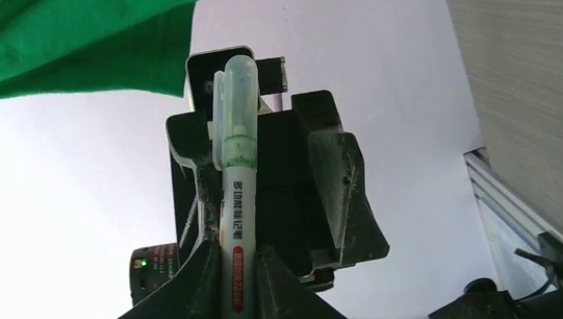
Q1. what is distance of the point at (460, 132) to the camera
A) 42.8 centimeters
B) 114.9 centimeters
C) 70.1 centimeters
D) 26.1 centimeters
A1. C

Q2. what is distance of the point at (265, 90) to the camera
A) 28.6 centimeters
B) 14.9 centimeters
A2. A

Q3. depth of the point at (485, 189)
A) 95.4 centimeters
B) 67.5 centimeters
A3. B

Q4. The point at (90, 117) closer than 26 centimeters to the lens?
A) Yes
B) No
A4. B

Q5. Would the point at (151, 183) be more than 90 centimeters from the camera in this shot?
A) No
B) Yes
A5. A

